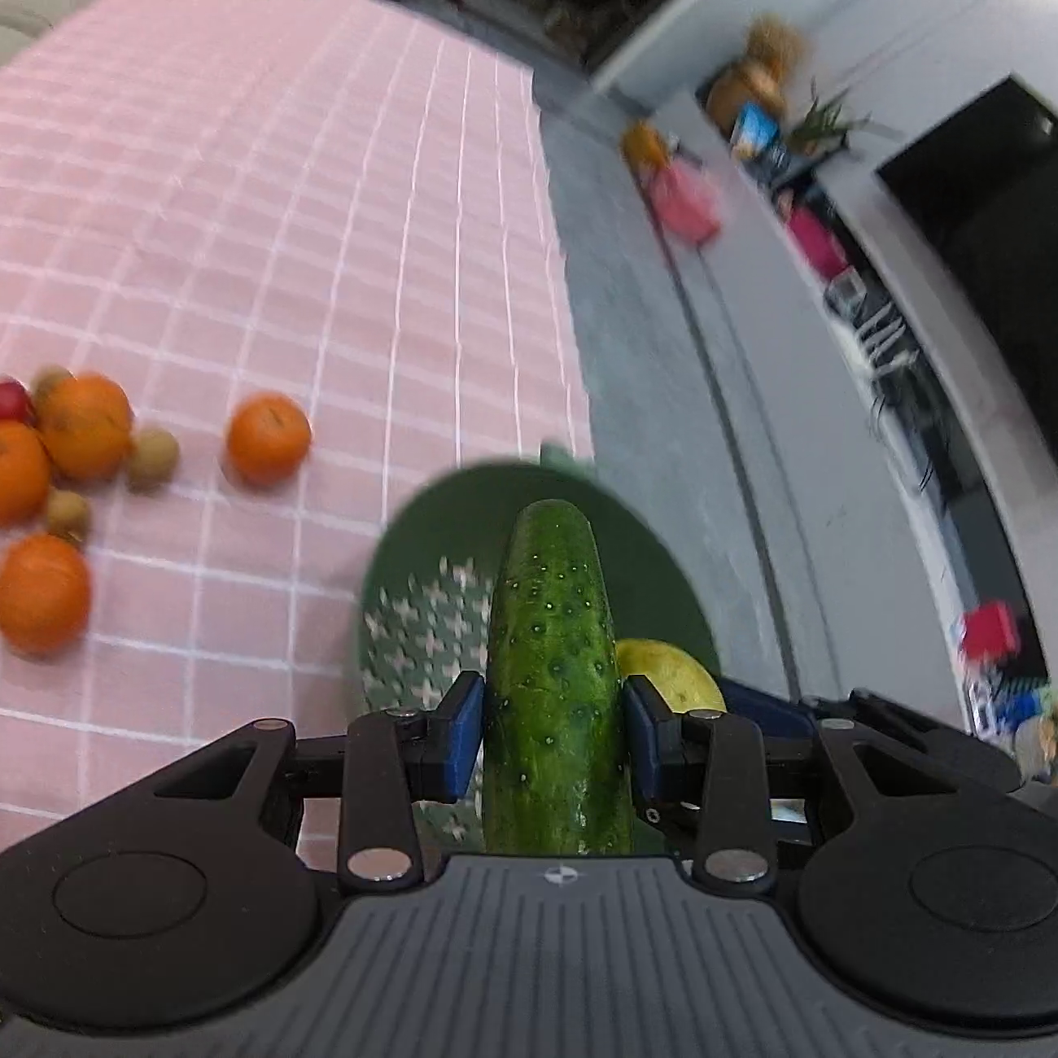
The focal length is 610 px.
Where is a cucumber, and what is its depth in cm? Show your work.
Location: (554, 676)
Edge pixels: (487, 678), (620, 678)
Size in the image = 620 - 487 = 133 px
Physical size: about 3.2 cm
Distance = focal length * physical size / size in the image = 610 * 3.2 / 133 = 14.7 cm
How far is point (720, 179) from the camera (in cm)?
193.2
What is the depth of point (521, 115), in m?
0.658
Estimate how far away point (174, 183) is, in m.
0.300
